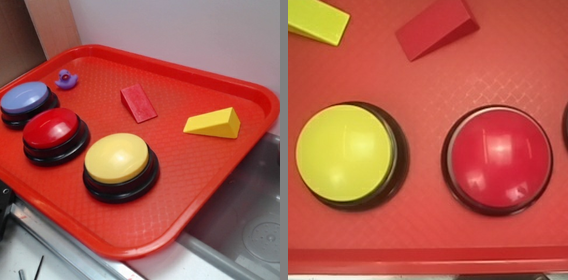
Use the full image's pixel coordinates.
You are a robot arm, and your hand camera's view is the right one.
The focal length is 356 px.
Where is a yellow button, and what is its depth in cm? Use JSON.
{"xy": [348, 153], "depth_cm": 25.7}
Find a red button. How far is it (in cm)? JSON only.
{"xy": [499, 158], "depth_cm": 25.9}
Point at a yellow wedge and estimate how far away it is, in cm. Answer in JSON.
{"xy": [307, 14], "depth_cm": 27.7}
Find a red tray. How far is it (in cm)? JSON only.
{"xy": [481, 238], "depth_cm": 28.8}
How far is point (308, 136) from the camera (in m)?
0.258
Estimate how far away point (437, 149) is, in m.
0.290
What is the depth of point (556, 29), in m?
0.296
